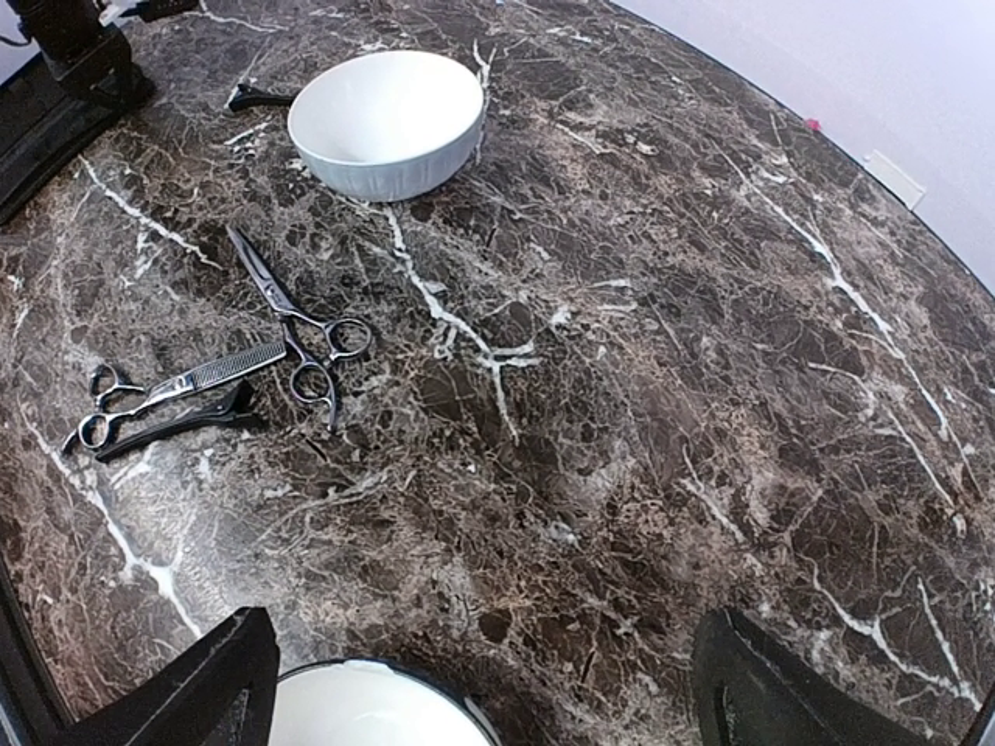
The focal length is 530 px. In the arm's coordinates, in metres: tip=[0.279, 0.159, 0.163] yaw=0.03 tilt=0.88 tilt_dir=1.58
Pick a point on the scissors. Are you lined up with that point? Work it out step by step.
Scissors: pixel (333, 330)
Going straight down, the gripper lands at: (480, 620)
Gap right in the image: about -0.084 m
Gap up in the image: about 0.156 m
Image right, in the arm's axes = (cos(yaw), sin(yaw)) = (cos(0.03), sin(0.03)) = (1.000, 0.030)
Image up, in the arm's axes = (-sin(yaw), cos(yaw)) = (-0.030, 1.000)
Move = gap right * image right + gap up * image up = -0.084 * (1.000, 0.030) + 0.156 * (-0.030, 1.000) = (-0.089, 0.153) m
Target = tip + move = (0.279, 0.159) + (-0.089, 0.153) = (0.190, 0.312) m
Distance to move = sqrt((-0.089)^2 + 0.153^2) = 0.177 m
Lined up (within 0.02 m)? 0.177 >= 0.02, so no
